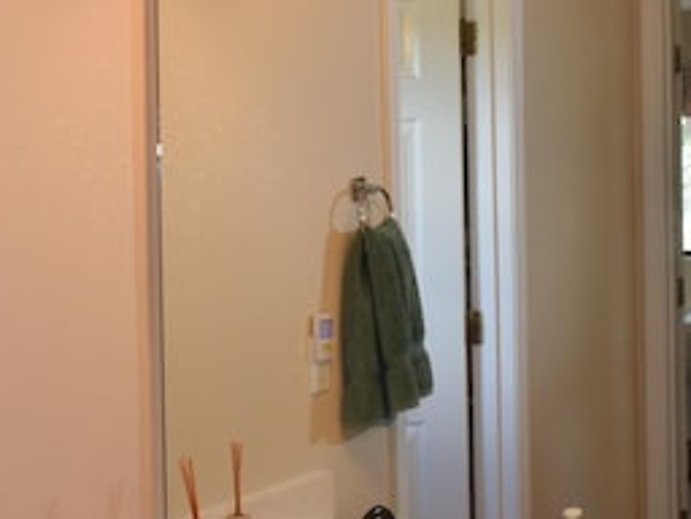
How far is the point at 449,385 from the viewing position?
1.99m

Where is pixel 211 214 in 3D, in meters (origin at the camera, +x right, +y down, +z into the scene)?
(-0.23, -0.08, 2.13)

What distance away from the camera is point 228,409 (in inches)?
84.2

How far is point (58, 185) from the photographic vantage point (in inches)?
76.7

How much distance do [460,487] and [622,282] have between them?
0.40m

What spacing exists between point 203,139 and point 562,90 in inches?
24.3

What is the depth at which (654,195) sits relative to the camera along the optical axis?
1.82 meters

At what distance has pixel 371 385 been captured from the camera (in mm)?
2035

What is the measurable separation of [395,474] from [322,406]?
16 cm

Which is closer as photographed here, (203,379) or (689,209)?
(689,209)

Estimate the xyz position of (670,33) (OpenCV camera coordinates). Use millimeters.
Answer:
(460, -321, 1796)

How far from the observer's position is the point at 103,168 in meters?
2.04

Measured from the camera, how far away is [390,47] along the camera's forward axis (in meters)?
2.01

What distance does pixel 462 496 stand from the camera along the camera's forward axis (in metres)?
1.96

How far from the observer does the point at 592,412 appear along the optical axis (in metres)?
1.89

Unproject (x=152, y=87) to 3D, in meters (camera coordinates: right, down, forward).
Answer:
(-0.33, -0.29, 2.12)

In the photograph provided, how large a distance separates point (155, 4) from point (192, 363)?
0.62 metres

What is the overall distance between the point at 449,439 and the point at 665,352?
36cm

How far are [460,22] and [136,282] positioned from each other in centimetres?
70
